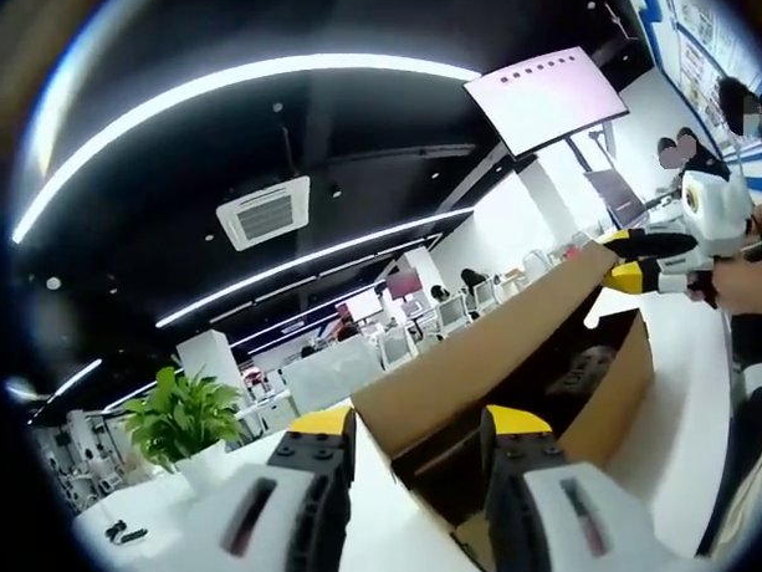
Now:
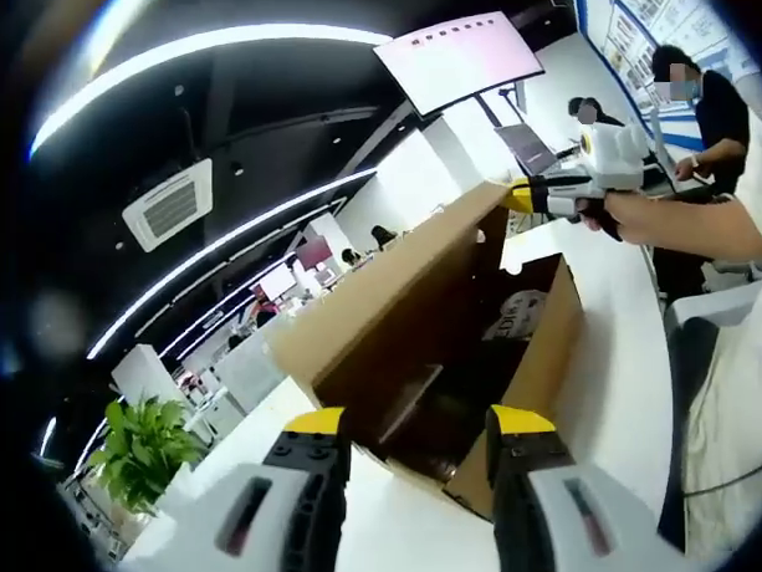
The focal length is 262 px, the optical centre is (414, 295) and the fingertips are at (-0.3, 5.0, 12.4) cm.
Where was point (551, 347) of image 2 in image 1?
[611, 408]
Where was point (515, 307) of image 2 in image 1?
[585, 363]
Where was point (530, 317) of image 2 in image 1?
[597, 374]
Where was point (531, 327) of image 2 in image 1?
[595, 384]
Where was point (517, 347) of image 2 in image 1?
[578, 401]
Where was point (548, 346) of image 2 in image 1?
[609, 406]
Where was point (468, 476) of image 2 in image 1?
[480, 525]
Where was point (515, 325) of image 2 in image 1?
[581, 381]
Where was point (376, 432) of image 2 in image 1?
[414, 462]
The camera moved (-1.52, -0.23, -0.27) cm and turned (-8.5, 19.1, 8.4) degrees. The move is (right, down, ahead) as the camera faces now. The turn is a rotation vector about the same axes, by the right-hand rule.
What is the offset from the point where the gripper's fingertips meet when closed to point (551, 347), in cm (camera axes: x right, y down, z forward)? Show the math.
Match in image 1: (611, 408)
Lens distortion: too large to triangulate
Depth by eye ≈ 22.1 cm
Right of the camera ≈ 13.0 cm
Down from the camera ≈ 4.9 cm
From the fingertips = (right, down, depth) - fingertips = (13.0, 4.9, 22.1) - (-0.3, 5.0, 12.4) = (13.3, -0.1, 9.7) cm
Is that point where the fingertips would close? no
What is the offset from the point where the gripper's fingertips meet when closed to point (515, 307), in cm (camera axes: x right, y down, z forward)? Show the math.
Match in image 1: (585, 363)
Lens distortion: too large to triangulate
Depth by eye ≈ 30.2 cm
Right of the camera ≈ 12.3 cm
Down from the camera ≈ 1.4 cm
From the fingertips = (right, down, depth) - fingertips = (12.3, 1.4, 30.2) - (-0.3, 5.0, 12.4) = (12.6, -3.6, 17.8) cm
Is that point where the fingertips would close? no
